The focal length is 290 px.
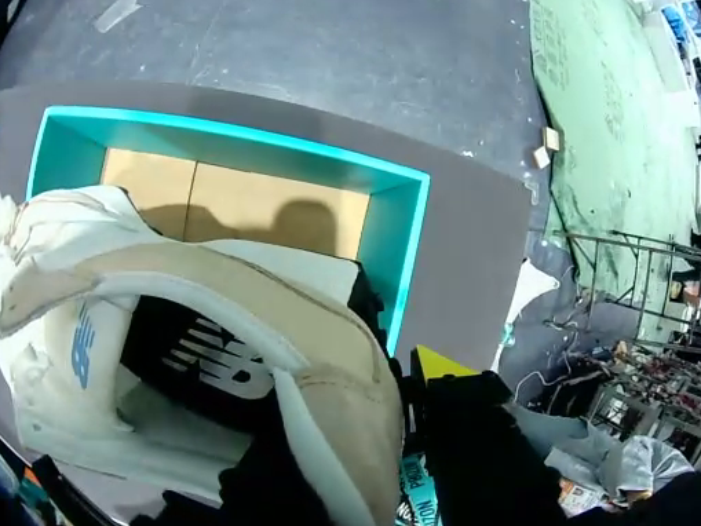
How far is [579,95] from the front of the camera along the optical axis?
1.281 metres

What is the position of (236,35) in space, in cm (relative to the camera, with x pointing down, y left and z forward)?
(-90.9, 51.3, 86.3)

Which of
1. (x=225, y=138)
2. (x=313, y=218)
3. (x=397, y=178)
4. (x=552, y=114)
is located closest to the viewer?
(x=225, y=138)

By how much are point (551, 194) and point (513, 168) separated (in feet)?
1.146

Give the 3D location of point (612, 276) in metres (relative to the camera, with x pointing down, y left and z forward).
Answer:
(0.150, -2.035, 1.615)

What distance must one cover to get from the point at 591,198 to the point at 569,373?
131.8 centimetres

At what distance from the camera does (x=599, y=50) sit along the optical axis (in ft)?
4.214

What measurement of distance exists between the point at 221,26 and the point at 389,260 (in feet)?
4.202

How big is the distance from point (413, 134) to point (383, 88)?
235 millimetres

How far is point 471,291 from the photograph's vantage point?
0.407 m

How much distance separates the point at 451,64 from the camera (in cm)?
108.7

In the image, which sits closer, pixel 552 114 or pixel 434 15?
pixel 434 15

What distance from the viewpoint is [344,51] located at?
3.221 ft

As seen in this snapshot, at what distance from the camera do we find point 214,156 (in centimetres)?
25.1

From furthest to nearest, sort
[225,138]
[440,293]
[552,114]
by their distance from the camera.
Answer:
[552,114] > [440,293] > [225,138]

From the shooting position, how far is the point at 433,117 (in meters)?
1.117

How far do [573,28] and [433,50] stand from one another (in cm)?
158.2

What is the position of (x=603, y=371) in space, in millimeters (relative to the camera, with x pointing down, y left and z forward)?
(731, -1540, 1218)

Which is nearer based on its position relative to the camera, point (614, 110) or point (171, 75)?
point (171, 75)

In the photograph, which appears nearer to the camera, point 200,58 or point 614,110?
point 200,58

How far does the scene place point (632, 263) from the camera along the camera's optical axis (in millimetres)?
1685

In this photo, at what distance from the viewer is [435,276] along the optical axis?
0.386 metres

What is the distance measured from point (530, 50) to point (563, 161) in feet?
2.433
